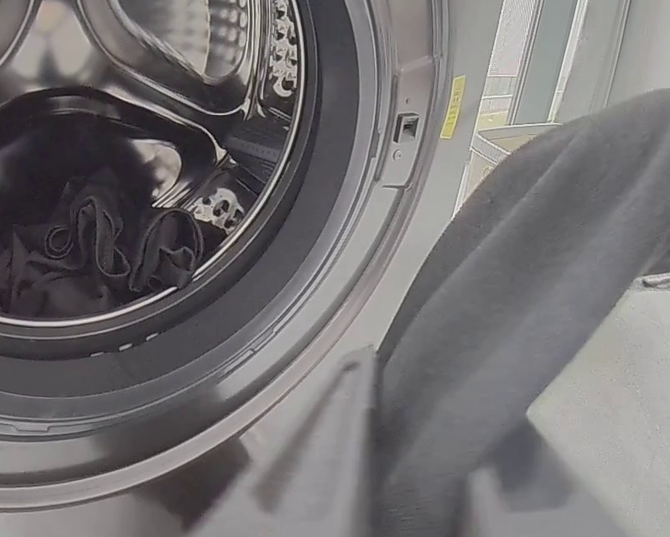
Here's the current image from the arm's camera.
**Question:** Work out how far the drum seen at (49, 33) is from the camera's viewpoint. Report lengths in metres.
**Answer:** 0.335 metres.

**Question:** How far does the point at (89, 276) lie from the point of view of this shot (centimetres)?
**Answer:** 34.2 centimetres.

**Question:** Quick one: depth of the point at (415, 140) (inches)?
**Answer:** 12.8 inches.

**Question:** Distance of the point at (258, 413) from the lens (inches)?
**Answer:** 14.1 inches.

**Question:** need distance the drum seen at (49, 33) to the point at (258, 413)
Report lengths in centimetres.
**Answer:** 38.2 centimetres.

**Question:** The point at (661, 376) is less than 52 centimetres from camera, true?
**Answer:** No.

